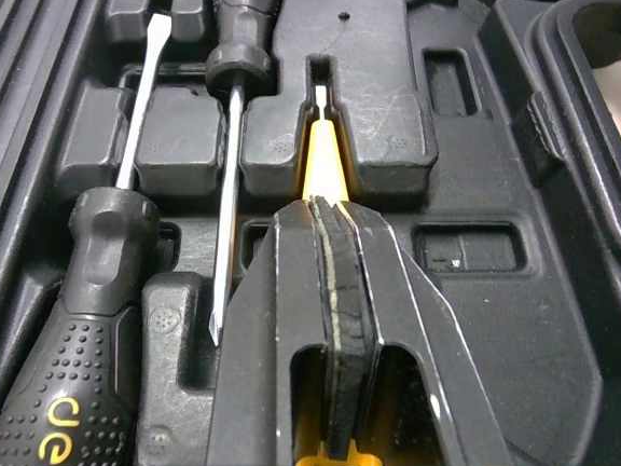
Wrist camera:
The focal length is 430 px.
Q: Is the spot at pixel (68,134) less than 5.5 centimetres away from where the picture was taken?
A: No
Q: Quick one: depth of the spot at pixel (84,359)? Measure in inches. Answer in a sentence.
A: The estimated depth of the spot at pixel (84,359) from the camera is 3.0 inches.
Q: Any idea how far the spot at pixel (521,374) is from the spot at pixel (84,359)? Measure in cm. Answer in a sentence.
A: Taking depth into account, the spot at pixel (521,374) and the spot at pixel (84,359) are 8.9 centimetres apart.
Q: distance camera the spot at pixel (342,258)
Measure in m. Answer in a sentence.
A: The camera sees the spot at pixel (342,258) at a depth of 0.068 metres.
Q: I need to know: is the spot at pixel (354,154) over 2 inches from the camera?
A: Yes
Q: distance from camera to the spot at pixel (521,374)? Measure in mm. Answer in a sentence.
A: From the viewpoint of this photo, the spot at pixel (521,374) is 91 millimetres away.
